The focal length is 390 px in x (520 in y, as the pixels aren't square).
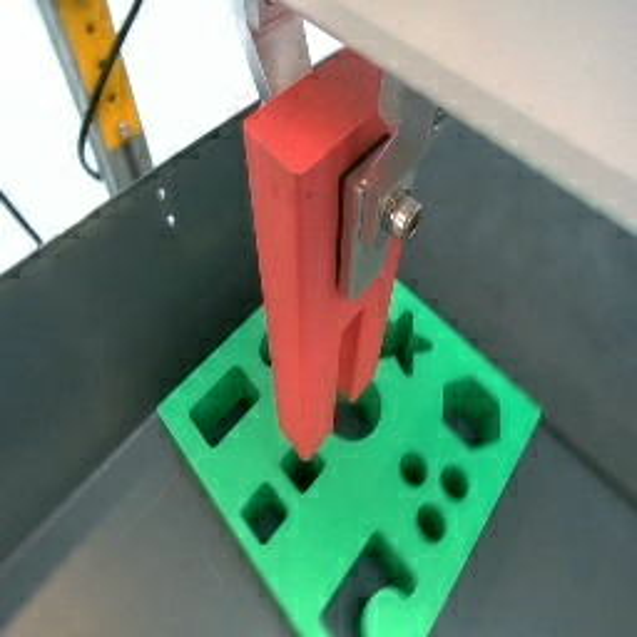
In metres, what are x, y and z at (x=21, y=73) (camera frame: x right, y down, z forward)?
(-0.351, -0.223, 0.466)

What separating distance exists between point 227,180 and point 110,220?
0.346ft

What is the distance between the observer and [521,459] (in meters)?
0.358

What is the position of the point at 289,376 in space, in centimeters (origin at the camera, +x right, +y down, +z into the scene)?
(-1.0, 2.1, 18.2)

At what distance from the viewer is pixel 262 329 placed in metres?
0.357

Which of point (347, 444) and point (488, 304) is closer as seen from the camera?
point (347, 444)

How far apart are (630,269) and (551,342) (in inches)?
3.01

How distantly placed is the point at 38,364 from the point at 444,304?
36.9 centimetres

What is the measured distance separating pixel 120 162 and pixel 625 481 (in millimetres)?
494

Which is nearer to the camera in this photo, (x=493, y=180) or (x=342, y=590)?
(x=342, y=590)

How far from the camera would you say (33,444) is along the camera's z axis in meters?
0.295

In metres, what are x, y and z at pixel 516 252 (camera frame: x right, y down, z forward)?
(0.201, -0.048, 0.378)

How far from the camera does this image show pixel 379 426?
316 millimetres

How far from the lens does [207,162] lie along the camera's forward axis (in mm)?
336

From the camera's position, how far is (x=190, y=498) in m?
0.333

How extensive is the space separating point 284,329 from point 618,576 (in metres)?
0.341

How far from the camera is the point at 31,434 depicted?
29.2cm

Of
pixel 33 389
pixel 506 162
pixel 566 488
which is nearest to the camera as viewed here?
pixel 33 389

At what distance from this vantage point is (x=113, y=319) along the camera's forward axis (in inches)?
12.36

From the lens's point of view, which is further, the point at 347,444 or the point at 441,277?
the point at 441,277

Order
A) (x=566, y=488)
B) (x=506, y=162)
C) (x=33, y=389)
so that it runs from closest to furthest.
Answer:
(x=33, y=389) < (x=566, y=488) < (x=506, y=162)

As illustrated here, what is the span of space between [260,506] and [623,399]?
323 millimetres

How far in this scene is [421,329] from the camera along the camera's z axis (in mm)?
361
